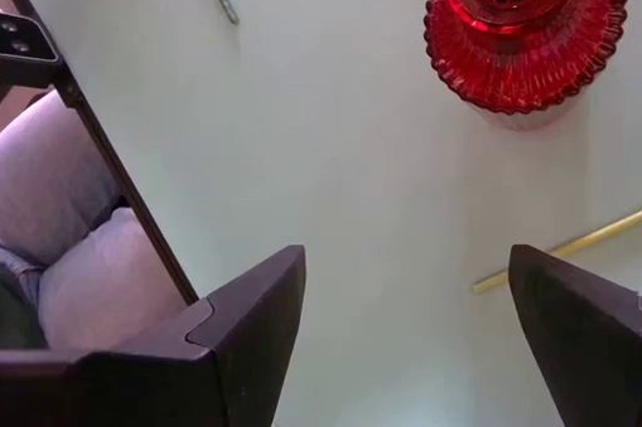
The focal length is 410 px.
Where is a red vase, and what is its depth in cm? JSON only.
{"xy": [525, 37], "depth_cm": 9.9}
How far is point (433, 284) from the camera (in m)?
0.234
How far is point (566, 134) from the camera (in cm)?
20.3
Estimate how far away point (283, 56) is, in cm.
25.2
